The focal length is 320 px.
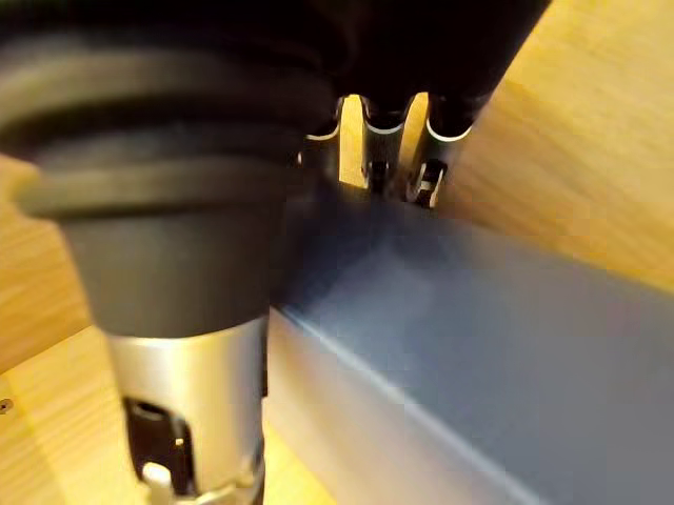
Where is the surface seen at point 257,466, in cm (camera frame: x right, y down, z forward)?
(-1.6, 4.8, 7.5)

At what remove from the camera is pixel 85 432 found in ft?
0.92

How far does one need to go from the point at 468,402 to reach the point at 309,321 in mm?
41

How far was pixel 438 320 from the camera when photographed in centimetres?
8.1

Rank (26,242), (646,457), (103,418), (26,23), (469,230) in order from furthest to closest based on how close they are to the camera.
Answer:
(103,418)
(26,242)
(469,230)
(646,457)
(26,23)

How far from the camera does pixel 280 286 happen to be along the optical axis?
90 mm

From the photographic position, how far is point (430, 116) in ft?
0.35

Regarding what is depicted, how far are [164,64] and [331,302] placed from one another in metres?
0.06

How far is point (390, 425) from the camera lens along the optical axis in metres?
0.08

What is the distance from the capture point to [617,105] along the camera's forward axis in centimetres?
10.6

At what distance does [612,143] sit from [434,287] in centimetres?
9.1

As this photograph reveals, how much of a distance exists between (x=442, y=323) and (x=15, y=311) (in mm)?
352

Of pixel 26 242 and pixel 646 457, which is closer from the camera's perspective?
pixel 646 457

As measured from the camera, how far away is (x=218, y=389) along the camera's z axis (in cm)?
6.3

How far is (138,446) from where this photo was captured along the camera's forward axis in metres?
0.07

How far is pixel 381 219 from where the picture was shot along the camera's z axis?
4.43 inches

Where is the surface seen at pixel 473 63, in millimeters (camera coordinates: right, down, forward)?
(35, -48, 75)

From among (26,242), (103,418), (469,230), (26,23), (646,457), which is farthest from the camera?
(103,418)

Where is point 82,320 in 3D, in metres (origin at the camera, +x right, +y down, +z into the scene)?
(-0.251, 0.058, 0.326)

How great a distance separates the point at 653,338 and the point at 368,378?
76mm

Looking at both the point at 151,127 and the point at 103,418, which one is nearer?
the point at 151,127
